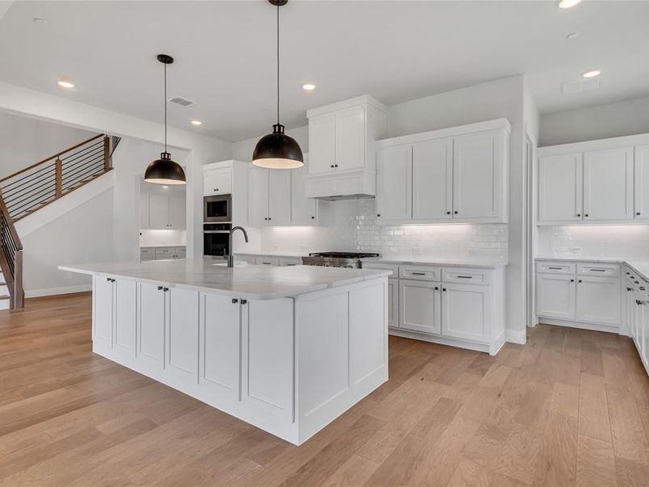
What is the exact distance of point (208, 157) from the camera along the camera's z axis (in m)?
6.42

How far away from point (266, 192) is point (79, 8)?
11.1 feet

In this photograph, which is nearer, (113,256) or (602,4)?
(602,4)

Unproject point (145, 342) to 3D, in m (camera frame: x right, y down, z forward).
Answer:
(-1.48, 0.82, 3.09)

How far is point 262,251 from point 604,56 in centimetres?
514

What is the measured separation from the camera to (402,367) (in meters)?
3.33

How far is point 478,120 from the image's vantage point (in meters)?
4.21

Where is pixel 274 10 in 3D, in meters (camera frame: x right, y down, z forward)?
(-0.38, -1.78, 2.85)

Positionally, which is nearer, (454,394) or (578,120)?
(454,394)

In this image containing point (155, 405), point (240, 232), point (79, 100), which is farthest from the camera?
point (240, 232)

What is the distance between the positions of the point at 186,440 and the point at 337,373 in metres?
0.97

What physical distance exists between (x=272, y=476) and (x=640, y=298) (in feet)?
10.9

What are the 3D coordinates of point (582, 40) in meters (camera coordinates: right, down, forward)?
(2.26, -1.77, 3.26)

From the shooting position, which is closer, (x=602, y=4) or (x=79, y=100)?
(x=602, y=4)

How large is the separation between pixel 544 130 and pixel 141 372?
5.70 meters

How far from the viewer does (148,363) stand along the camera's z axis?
3071mm

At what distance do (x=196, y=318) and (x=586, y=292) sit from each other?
442 centimetres

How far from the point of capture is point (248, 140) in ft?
21.5

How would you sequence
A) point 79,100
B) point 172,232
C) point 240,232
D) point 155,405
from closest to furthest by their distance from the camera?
point 155,405, point 79,100, point 240,232, point 172,232

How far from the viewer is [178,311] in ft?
9.04

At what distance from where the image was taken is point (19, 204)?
7.40 meters

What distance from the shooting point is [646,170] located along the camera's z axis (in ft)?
14.0

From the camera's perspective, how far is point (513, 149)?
4017 mm
